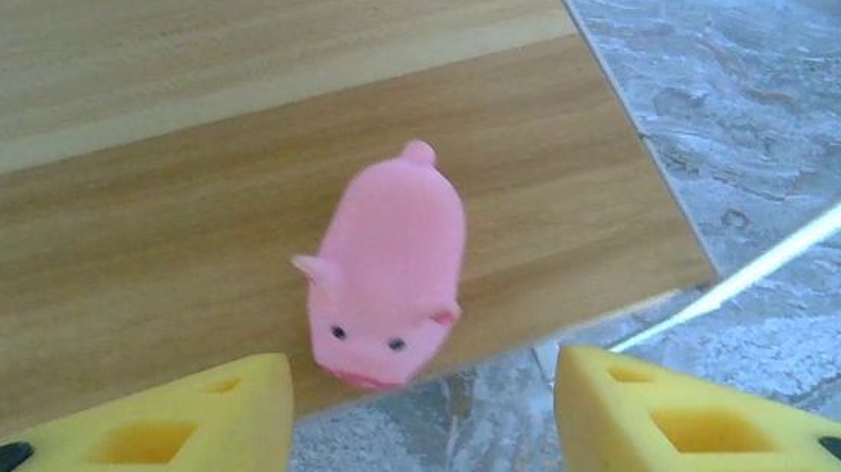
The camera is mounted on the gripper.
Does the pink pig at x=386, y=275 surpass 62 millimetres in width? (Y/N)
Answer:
N.
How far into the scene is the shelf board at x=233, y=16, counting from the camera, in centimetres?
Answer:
18 centimetres.
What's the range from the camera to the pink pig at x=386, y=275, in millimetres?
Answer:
114 millimetres.
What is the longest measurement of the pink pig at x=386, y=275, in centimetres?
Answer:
5 centimetres.
